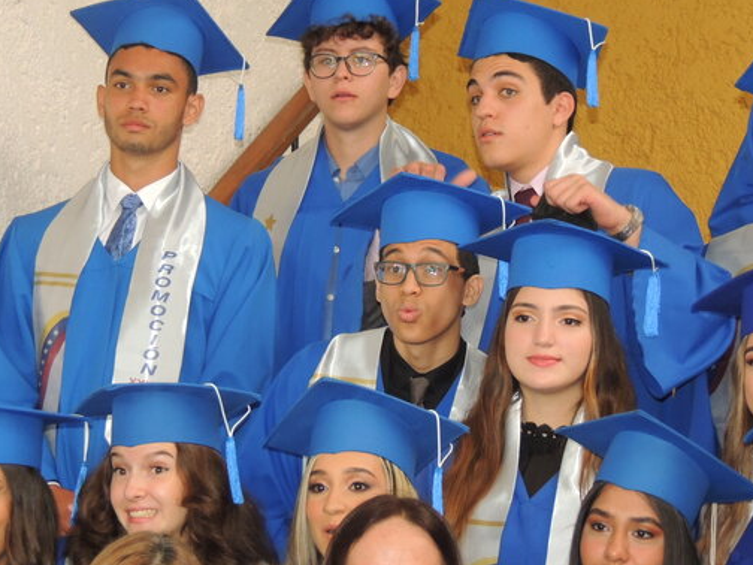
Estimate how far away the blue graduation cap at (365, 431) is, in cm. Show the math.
Edges: (285, 413), (450, 452)
Real size ≈ 25.0 cm
Size in pixels = √((450 − 285)² + (452 − 413)²) = 170 px
Focal length ≈ 3310 px
Depth = focal length × real size ÷ size in pixels = 3310 × 25.0 ÷ 170 = 486.8 cm
